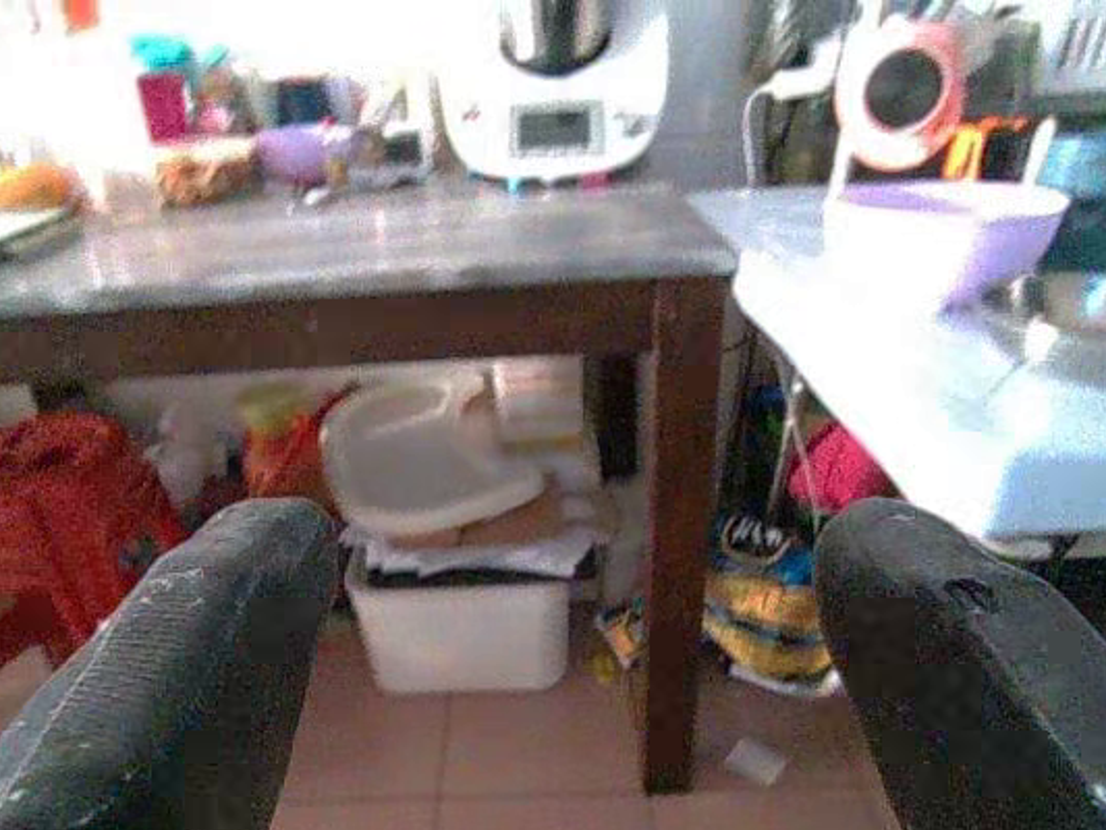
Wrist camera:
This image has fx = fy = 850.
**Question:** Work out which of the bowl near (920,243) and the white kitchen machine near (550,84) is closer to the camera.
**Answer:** The bowl.

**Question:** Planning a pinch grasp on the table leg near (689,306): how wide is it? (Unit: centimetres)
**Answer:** About 5.8 cm.

